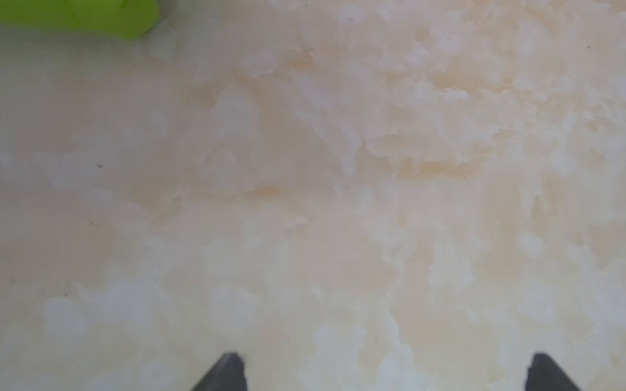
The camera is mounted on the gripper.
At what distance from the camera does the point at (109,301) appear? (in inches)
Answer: The point at (109,301) has a depth from the camera of 9 inches.
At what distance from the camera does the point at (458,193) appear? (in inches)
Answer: The point at (458,193) has a depth from the camera of 9 inches.
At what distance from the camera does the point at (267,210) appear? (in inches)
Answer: The point at (267,210) has a depth from the camera of 9 inches.
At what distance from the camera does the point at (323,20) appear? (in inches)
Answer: The point at (323,20) has a depth from the camera of 9 inches.
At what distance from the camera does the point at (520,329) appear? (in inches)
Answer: The point at (520,329) has a depth from the camera of 9 inches.
